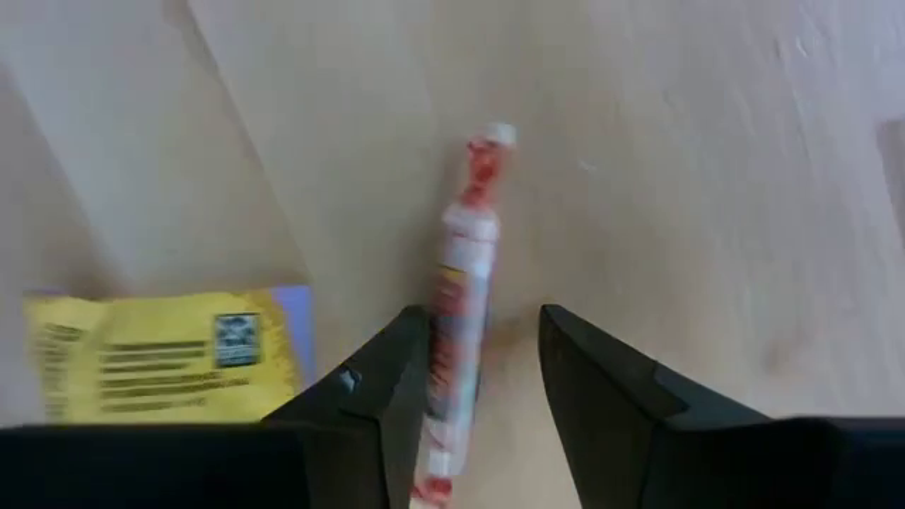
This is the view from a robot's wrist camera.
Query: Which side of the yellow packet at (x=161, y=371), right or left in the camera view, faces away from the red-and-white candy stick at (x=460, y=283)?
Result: left
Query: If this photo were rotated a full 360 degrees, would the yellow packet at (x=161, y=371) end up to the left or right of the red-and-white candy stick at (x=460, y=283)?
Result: left
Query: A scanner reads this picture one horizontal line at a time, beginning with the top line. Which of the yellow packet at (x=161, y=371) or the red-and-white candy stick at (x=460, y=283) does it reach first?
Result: the red-and-white candy stick
